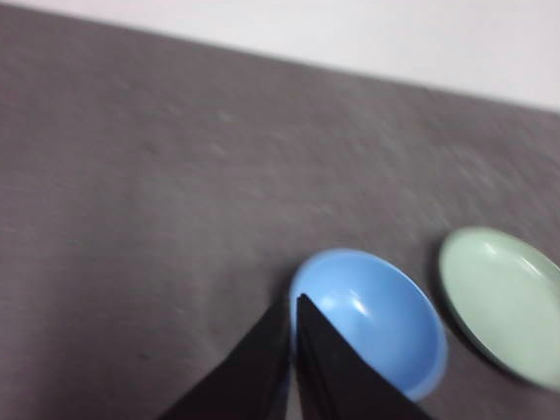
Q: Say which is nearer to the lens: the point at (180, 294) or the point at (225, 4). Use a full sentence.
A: From the camera's viewpoint, the closer of the point at (180, 294) and the point at (225, 4) is the point at (180, 294).
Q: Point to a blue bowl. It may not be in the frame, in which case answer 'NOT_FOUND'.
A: (375, 324)
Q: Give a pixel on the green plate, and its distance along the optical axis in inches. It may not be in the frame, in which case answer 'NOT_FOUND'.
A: (518, 304), 20.0 in
